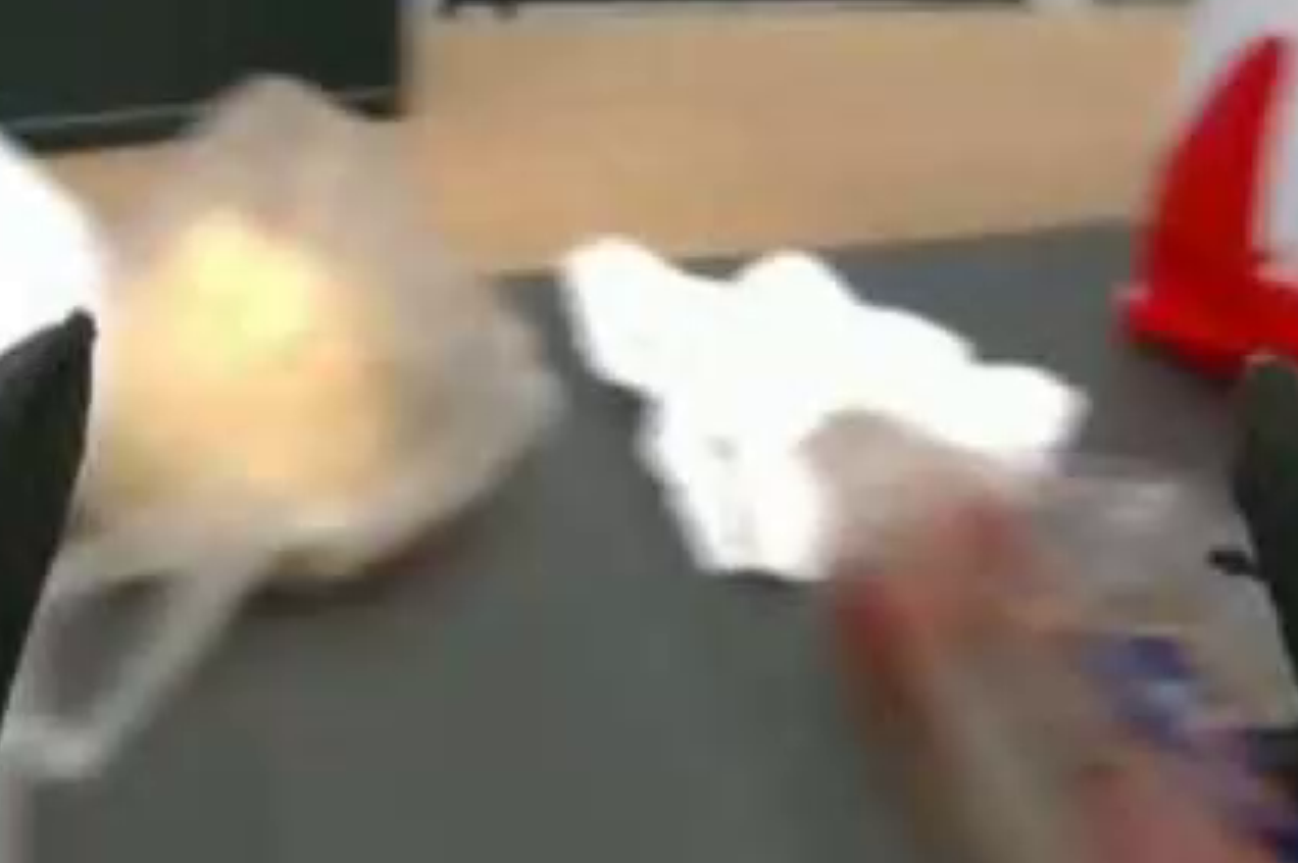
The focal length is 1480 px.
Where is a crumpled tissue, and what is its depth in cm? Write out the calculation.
Position in the image: (788, 387)
Edges: (804, 583), (829, 263)
Span in the image = sqrt((829 - 804)^2 + (583 - 263)^2) = 321 px
Real span ≈ 8.6 cm
Depth = focal length * real span / span in the image = 1480 * 8.6 / 321 = 39.7 cm
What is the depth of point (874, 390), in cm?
37.9
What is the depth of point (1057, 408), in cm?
36.7
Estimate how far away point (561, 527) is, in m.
0.362
